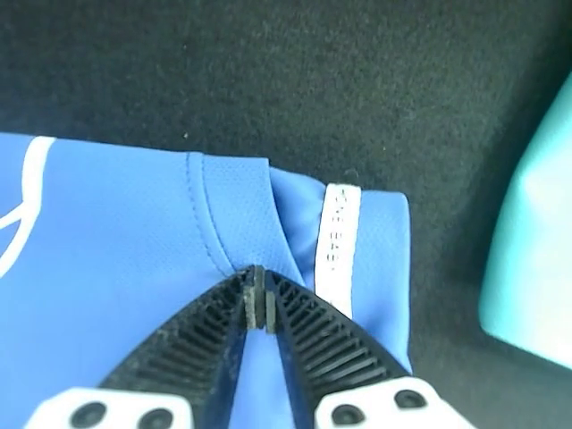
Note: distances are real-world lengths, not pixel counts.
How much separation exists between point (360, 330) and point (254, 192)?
2.13 inches

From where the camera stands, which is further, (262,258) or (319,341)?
(262,258)

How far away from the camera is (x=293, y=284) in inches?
4.55

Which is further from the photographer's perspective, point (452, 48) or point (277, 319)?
point (452, 48)

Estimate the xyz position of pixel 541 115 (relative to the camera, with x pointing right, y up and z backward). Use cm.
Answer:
(9.7, 3.5, -15.3)

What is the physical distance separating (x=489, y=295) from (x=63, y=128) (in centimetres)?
16.4

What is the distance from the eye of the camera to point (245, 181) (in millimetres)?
129

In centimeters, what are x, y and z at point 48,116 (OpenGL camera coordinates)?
(-8.2, 3.2, -14.4)

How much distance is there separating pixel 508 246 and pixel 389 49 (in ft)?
0.27

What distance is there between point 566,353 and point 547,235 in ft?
0.12

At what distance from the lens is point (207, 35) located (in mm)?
142

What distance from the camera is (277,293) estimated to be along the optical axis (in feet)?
0.37

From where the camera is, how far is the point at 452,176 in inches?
6.08

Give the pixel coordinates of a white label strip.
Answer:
(339, 236)

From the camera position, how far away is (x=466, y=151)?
6.03 inches

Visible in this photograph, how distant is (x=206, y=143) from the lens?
0.15 m

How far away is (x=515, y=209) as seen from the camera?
14.5 cm
